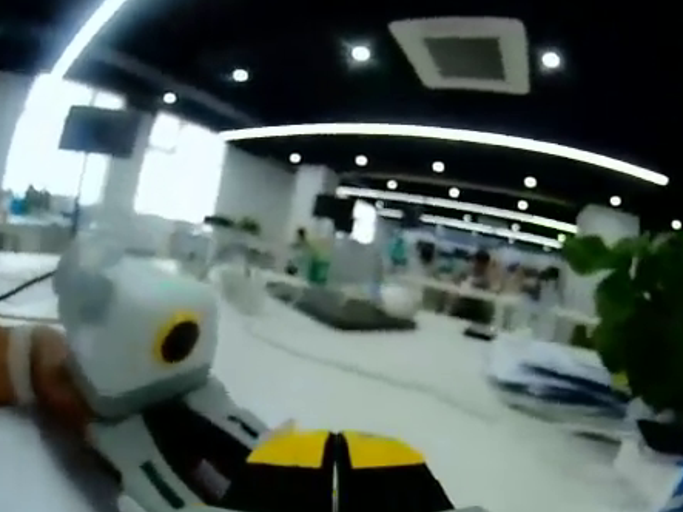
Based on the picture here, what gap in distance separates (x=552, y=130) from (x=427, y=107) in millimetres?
1514

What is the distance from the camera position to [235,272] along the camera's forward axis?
64.9 centimetres

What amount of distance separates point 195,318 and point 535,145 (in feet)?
13.666

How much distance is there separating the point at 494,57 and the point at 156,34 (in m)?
3.349

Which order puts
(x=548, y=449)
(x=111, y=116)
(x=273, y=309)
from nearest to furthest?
(x=548, y=449) < (x=273, y=309) < (x=111, y=116)

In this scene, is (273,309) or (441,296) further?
(441,296)

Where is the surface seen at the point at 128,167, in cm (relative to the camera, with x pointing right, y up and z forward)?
(-285.0, 126.6, 365.0)

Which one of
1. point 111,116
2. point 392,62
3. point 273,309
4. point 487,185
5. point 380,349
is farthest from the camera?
point 487,185

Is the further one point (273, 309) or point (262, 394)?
point (273, 309)

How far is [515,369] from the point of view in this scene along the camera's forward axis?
0.448m

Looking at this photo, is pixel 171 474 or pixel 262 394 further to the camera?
pixel 262 394

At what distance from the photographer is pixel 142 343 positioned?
0.110m

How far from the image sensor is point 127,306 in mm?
107

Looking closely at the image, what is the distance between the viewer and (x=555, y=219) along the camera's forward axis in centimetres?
481.0

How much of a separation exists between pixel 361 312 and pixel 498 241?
202.96 inches

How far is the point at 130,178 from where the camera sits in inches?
145.09

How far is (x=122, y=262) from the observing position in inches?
4.64

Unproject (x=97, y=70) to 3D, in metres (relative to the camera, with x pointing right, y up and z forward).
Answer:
(-3.122, 2.542, 2.877)

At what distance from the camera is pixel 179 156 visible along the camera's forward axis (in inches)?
169.55

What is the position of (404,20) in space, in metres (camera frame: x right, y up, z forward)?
(0.477, 1.743, 1.927)

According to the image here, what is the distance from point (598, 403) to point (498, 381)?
0.560ft

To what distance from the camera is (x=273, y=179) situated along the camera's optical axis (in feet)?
19.498

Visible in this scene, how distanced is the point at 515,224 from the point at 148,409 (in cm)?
588.1
